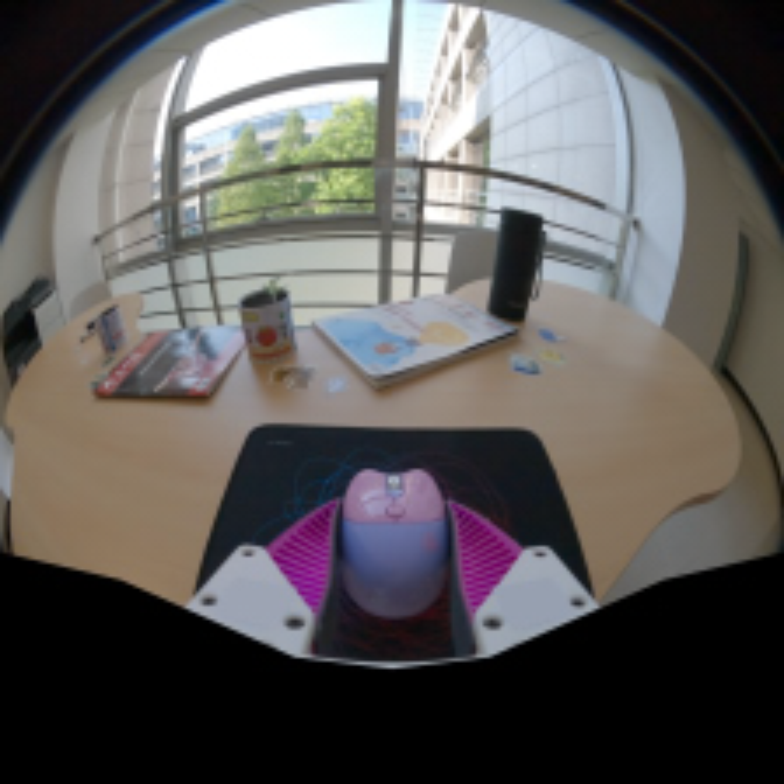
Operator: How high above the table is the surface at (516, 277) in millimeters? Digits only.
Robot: 89
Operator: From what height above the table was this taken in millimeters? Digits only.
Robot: 221
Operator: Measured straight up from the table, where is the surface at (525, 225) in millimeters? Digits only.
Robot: 190
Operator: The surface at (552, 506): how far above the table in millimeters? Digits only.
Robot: 0
